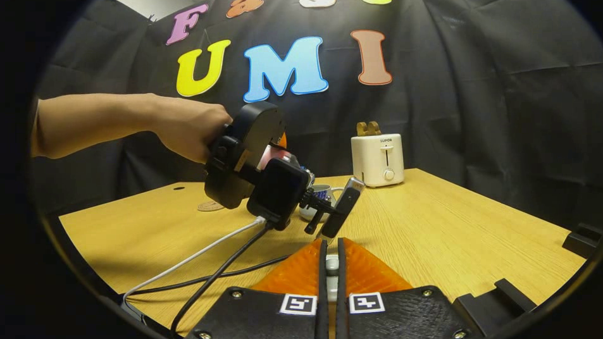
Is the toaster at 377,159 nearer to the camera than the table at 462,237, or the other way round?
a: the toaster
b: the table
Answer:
b
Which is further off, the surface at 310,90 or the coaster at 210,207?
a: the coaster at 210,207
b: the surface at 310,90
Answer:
b
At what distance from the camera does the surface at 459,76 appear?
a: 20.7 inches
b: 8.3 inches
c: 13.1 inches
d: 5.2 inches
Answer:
a
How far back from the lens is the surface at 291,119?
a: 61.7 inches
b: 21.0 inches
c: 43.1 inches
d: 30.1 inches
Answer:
d
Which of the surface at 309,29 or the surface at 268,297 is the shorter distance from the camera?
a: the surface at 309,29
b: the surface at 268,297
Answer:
b
